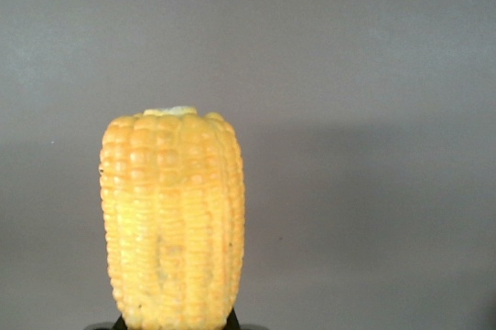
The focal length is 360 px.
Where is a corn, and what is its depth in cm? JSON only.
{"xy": [172, 186], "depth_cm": 10.8}
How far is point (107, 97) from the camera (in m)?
0.371
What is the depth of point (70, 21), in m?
0.351
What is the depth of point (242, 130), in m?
0.381
